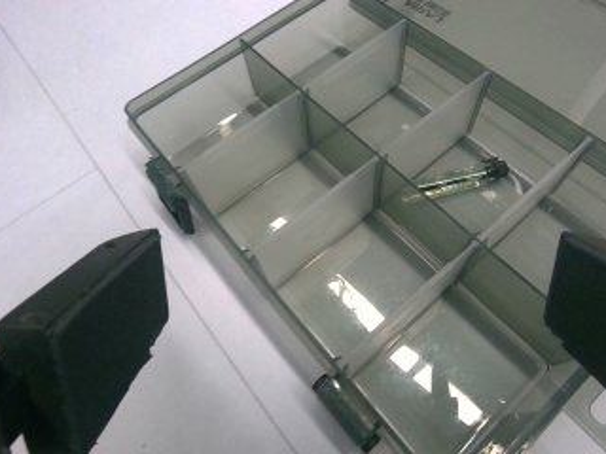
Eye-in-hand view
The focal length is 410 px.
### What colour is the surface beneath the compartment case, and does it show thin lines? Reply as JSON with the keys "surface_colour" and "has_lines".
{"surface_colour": "white", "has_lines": true}

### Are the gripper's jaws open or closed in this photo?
Open

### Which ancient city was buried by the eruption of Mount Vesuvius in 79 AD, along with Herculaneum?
The city of Pompeii was buried by the eruption.

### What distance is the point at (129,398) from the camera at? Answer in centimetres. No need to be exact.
17

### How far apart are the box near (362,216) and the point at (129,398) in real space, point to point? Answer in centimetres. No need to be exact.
12

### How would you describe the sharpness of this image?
Slightly soft and grainy

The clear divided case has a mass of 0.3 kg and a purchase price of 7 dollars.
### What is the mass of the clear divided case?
0.3 kg

